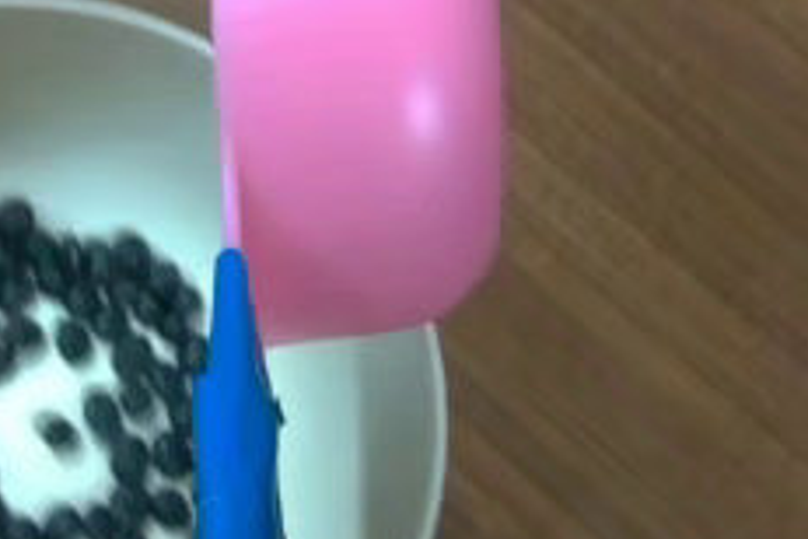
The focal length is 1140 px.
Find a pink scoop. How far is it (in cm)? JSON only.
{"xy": [358, 1], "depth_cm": 12.5}
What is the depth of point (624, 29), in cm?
39.9
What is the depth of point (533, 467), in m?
0.331
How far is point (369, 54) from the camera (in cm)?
12.5
